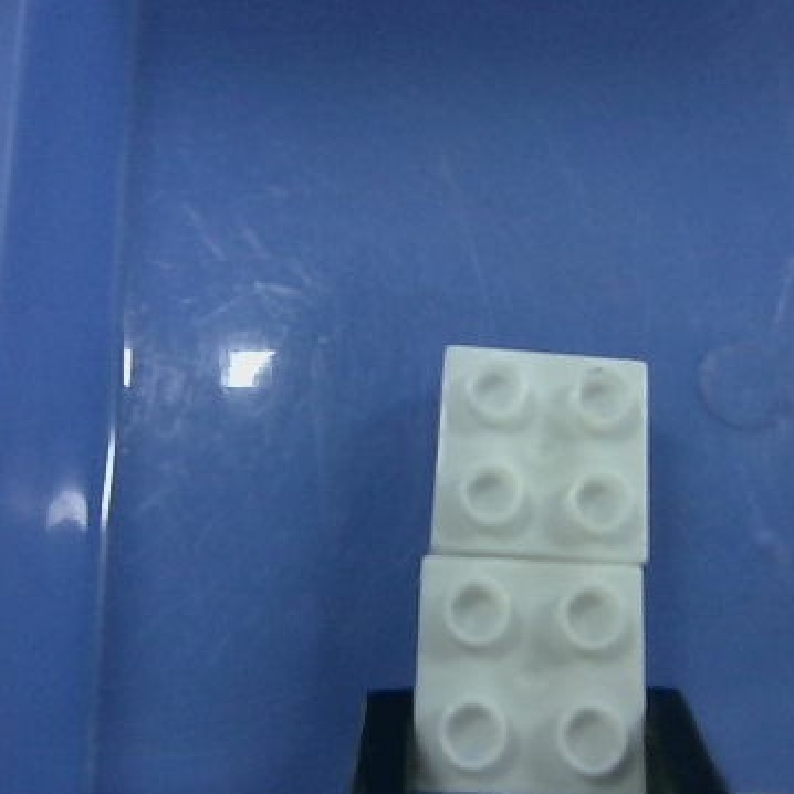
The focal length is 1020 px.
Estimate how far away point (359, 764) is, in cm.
13.5
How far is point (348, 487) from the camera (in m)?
0.17
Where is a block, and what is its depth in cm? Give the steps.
Location: (527, 693)
Opposite edges: (417, 673), (645, 683)
Span in pixels = sqrt((645 - 417)^2 + (683 - 673)^2) = 228 px
Real span ≈ 3.1 cm
Depth = focal length * real span / span in pixels = 1020 * 3.1 / 228 = 13.9 cm
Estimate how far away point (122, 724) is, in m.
0.15
